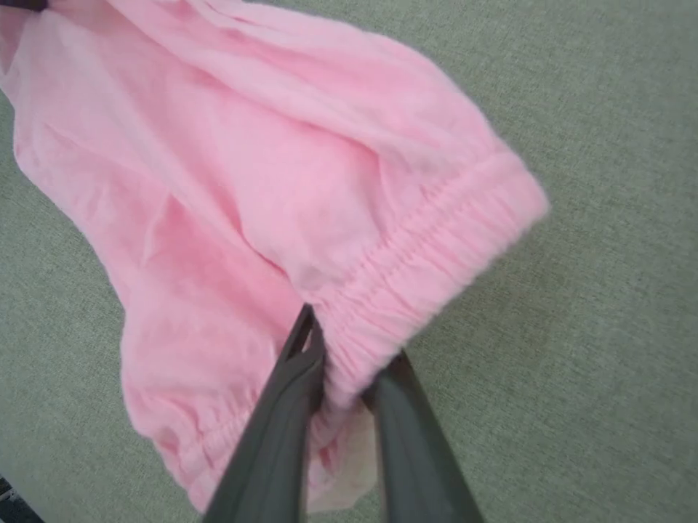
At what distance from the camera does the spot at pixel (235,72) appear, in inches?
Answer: 6.4
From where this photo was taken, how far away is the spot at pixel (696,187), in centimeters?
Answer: 17.4
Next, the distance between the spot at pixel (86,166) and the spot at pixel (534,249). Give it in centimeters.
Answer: 25.0
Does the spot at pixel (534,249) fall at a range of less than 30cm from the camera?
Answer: Yes
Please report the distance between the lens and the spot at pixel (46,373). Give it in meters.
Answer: 0.205
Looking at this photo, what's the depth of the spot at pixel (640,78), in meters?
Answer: 0.195
